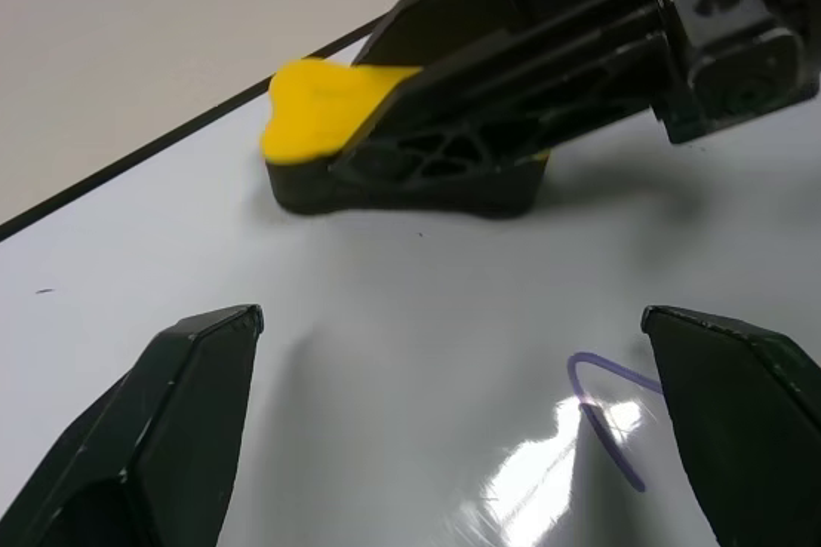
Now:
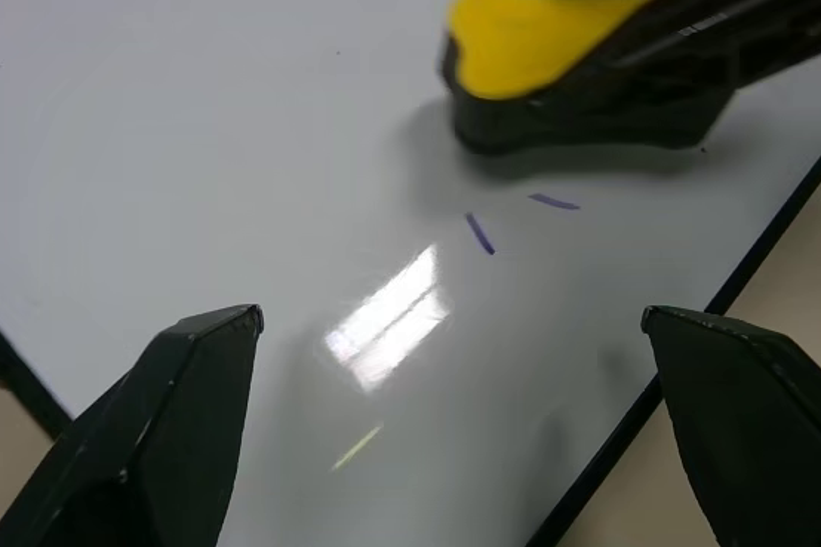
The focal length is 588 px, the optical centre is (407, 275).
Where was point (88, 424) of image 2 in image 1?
on the gripper
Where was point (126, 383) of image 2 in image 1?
on the gripper
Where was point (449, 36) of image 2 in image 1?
moved
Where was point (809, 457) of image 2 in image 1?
on the gripper
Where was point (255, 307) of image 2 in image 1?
on the gripper
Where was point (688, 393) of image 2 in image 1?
on the gripper
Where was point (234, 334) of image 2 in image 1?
on the gripper
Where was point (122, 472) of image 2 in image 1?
on the gripper
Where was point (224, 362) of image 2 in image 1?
on the gripper
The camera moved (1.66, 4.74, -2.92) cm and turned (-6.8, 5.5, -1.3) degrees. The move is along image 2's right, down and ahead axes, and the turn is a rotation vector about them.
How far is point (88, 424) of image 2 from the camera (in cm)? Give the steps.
In image 1: it moves with the camera, so can't triangulate
Depth ≈ 6.4 cm
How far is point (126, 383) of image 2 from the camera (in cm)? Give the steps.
In image 1: it moves with the camera, so can't triangulate
Depth ≈ 6.9 cm
